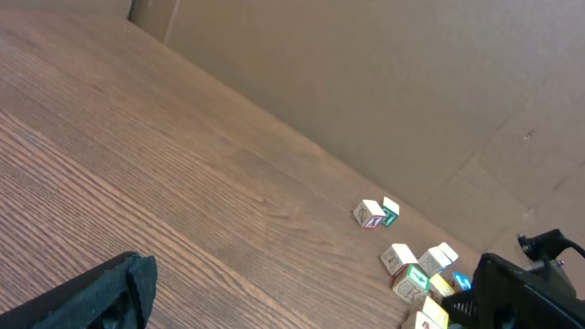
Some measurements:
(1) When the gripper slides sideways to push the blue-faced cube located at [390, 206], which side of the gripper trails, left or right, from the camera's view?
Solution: Left.
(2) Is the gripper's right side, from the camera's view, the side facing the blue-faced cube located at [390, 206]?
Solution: Yes.
